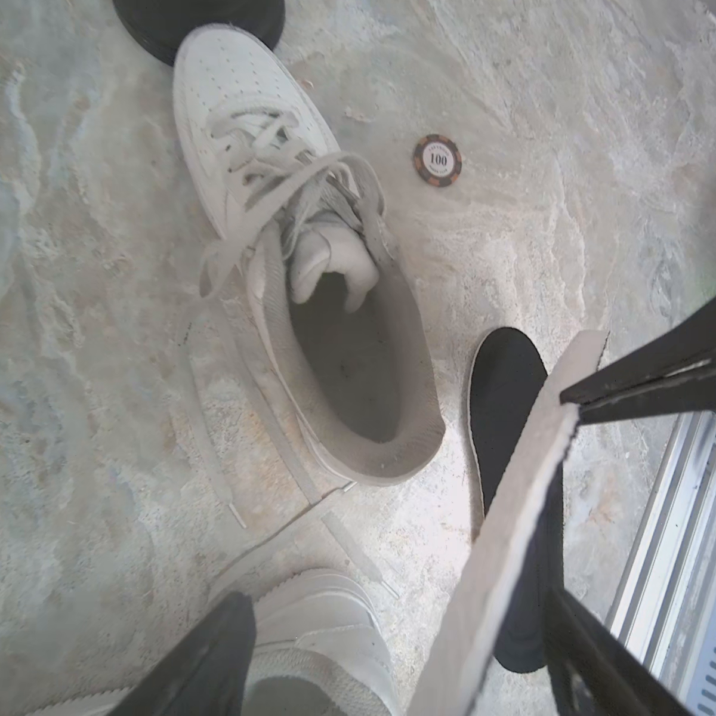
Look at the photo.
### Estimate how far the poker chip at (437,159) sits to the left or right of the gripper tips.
0.028m to the right

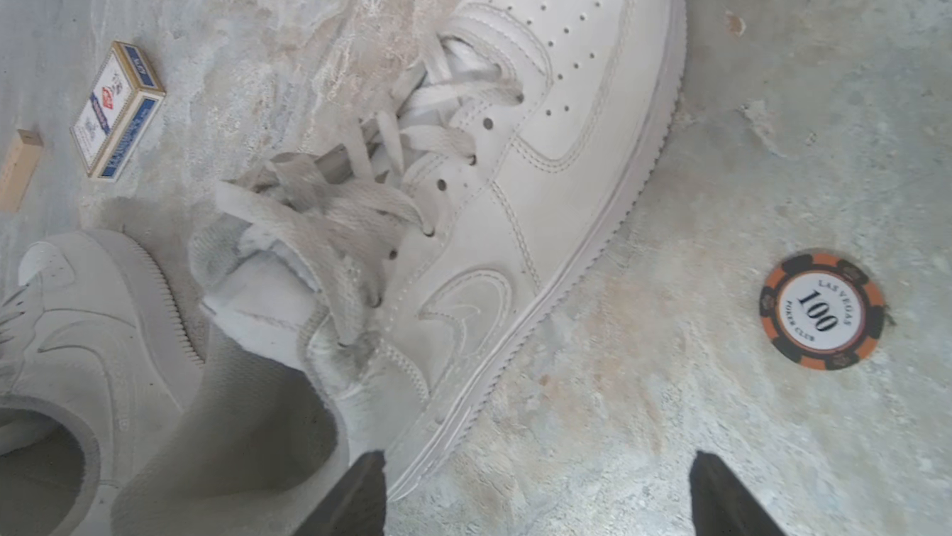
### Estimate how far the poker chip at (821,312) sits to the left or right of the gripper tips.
0.105m to the right

